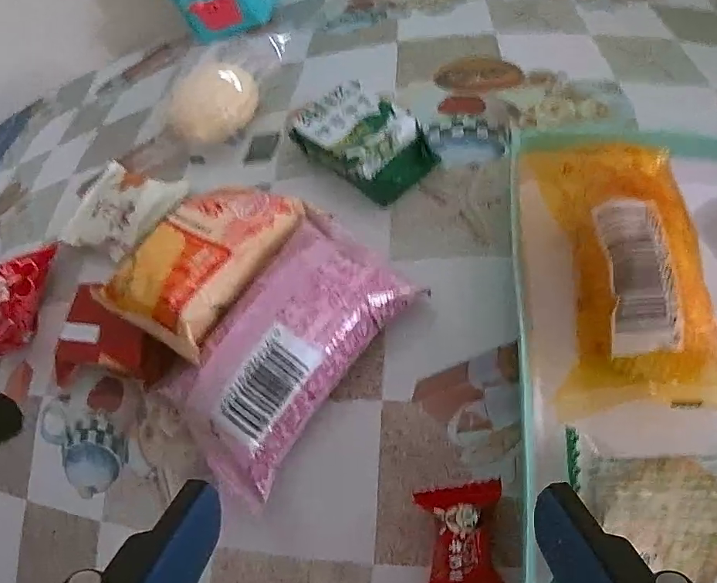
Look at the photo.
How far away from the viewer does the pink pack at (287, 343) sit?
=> 16.0 cm
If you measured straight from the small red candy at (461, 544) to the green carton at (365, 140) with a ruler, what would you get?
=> 17.3 cm
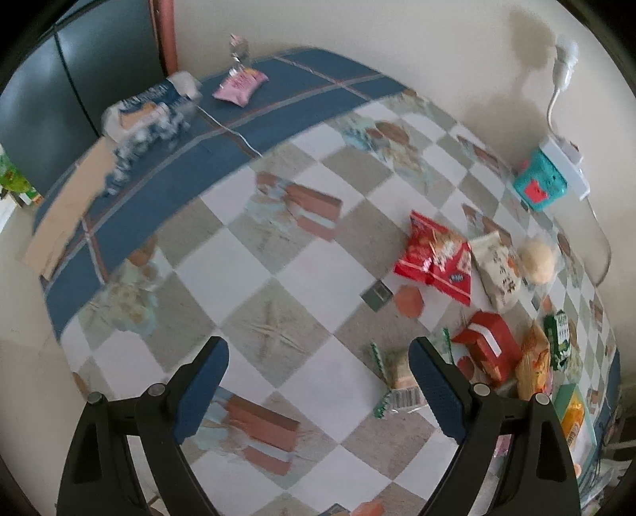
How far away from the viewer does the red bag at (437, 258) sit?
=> 18.0 cm
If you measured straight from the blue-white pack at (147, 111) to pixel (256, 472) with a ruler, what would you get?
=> 42.8 cm
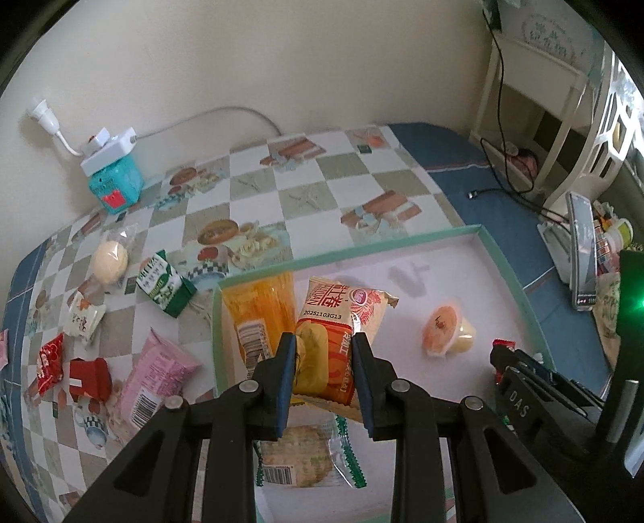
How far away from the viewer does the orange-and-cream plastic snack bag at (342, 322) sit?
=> 13.2 cm
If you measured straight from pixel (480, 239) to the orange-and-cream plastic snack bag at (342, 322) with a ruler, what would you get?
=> 21.4 cm
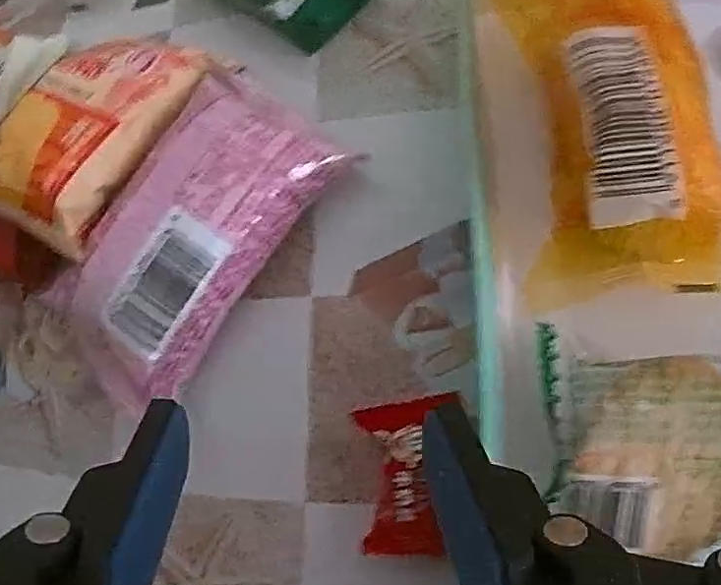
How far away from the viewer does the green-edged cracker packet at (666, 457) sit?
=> 12.8 cm
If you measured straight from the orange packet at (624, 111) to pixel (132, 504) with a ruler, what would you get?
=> 13.2 cm
